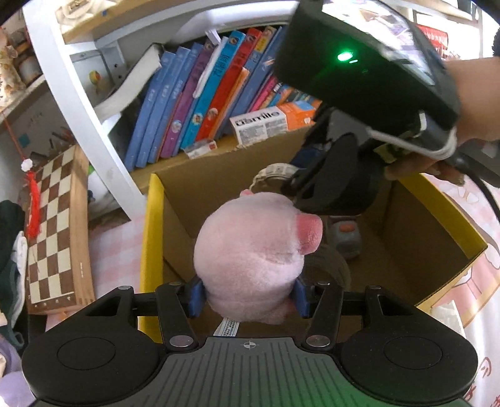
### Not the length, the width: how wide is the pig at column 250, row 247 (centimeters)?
5.6cm

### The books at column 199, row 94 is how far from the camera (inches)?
13.6in

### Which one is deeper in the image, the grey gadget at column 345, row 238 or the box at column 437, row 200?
the grey gadget

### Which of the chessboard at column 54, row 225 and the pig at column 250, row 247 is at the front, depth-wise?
the pig

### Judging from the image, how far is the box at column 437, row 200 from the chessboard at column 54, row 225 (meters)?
0.463m

